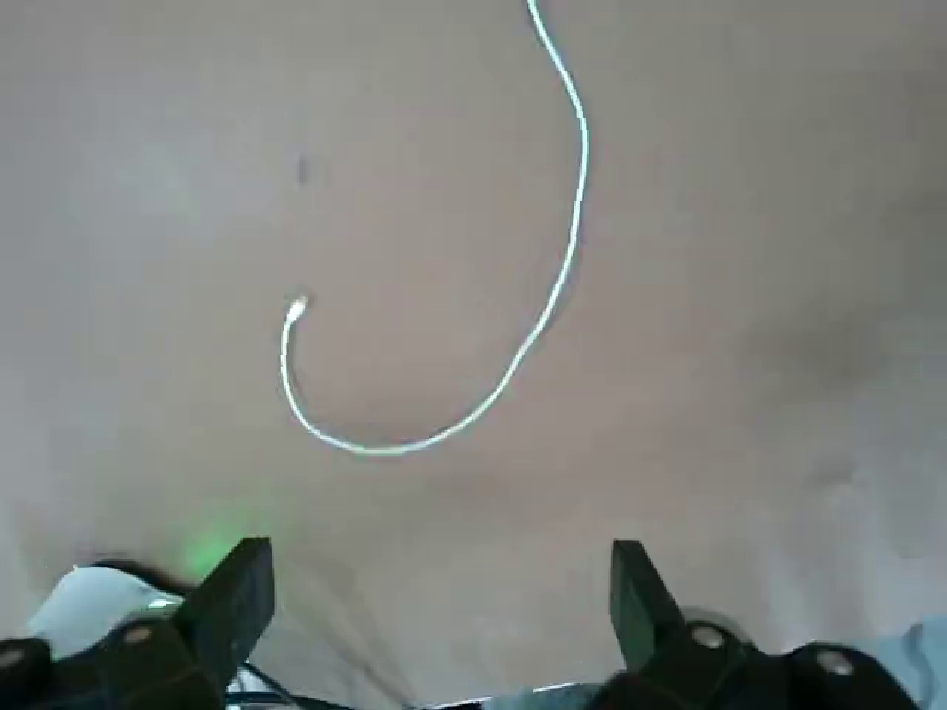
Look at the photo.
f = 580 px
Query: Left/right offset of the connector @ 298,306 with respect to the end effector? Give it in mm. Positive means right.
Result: -136
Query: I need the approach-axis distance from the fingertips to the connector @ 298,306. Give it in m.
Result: 0.300
